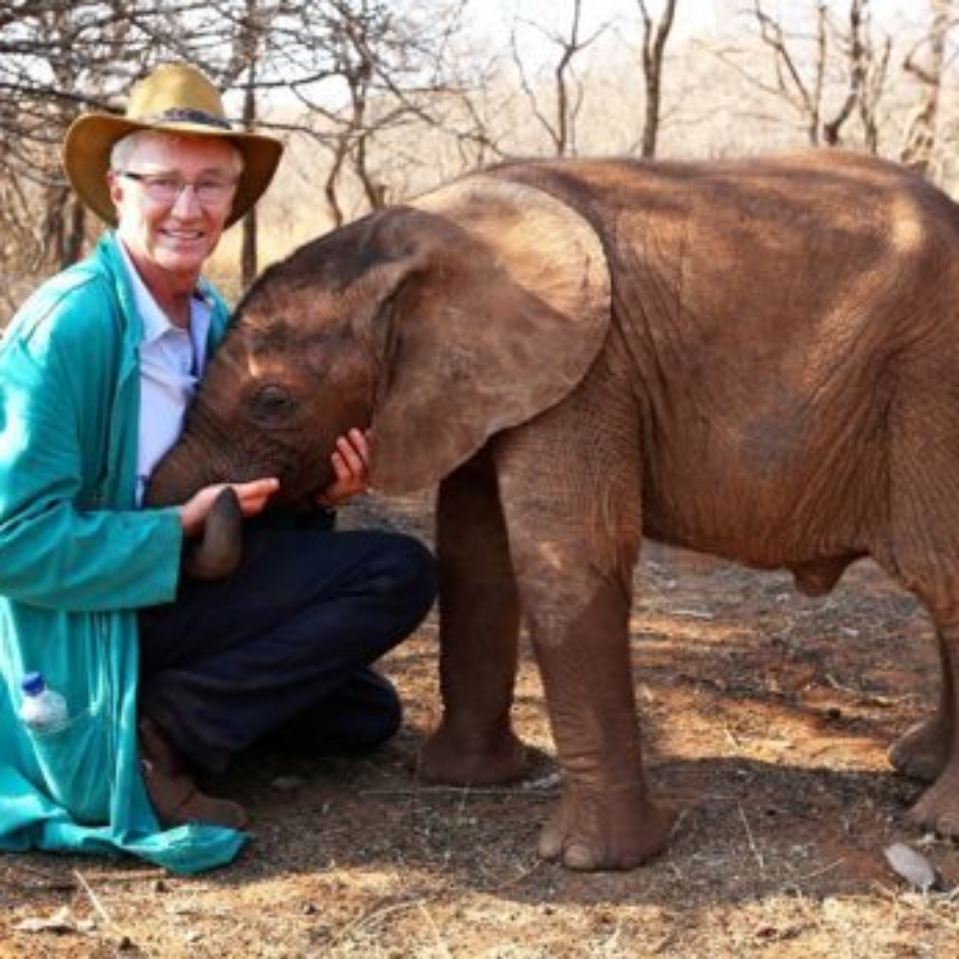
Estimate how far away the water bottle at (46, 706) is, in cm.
406.2
